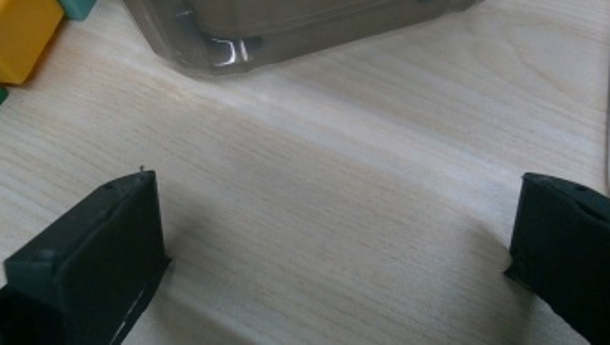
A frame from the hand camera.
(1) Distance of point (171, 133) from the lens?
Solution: The depth at point (171, 133) is 4.5 in.
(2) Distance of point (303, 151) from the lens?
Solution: The depth at point (303, 151) is 4.4 in.
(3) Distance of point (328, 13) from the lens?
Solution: The depth at point (328, 13) is 4.7 in.
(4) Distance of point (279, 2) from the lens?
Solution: The depth at point (279, 2) is 4.3 in.
